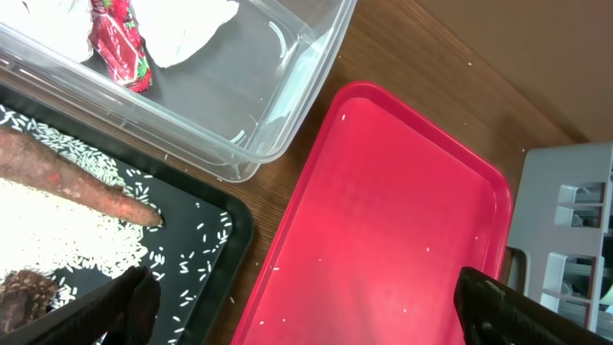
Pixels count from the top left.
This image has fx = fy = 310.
Point (452, 85) is at a depth of 42.3 cm.
The estimated depth of point (526, 245) from the camera is 40.7 cm.
The depth of point (63, 53) is 23.0 cm.
